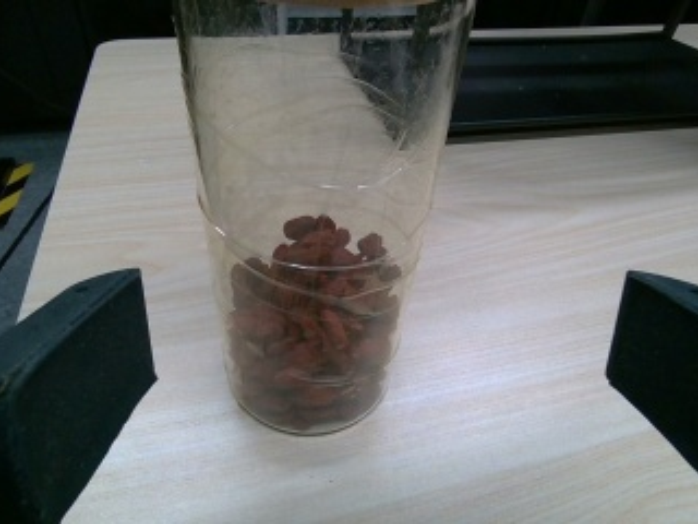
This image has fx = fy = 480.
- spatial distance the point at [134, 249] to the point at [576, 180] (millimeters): 279
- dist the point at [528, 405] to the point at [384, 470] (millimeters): 65
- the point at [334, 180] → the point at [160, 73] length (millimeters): 381
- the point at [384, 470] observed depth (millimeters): 163
